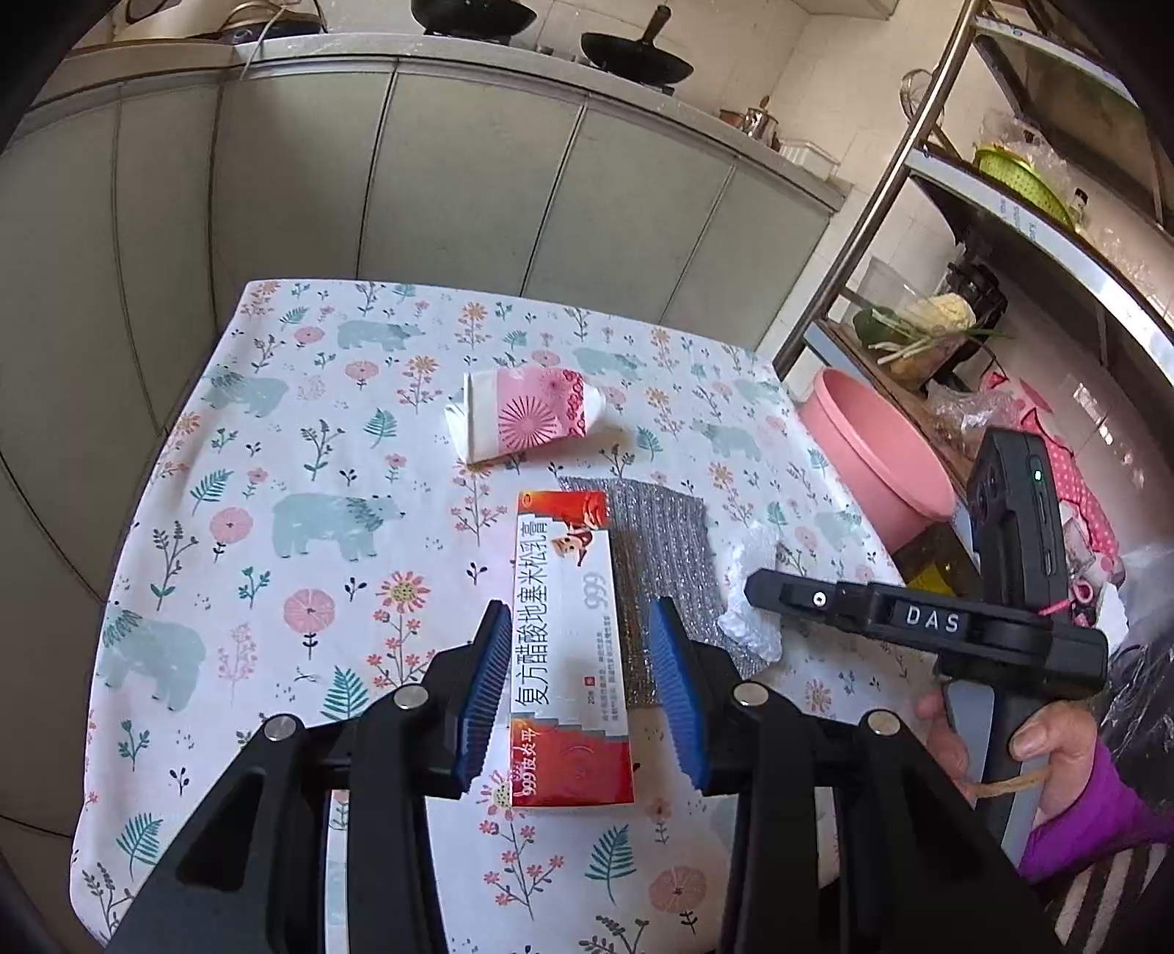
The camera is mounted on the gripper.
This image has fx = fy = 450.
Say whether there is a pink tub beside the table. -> Yes, there is.
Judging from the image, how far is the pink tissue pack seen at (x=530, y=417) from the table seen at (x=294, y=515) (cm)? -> 13.5 cm or so.
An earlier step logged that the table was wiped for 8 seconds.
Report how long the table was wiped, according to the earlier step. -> 8 seconds
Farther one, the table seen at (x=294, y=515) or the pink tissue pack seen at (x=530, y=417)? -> Probably the pink tissue pack.
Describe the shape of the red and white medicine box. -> It is a long, narrow rectangular box.
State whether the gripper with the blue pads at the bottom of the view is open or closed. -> It is open.
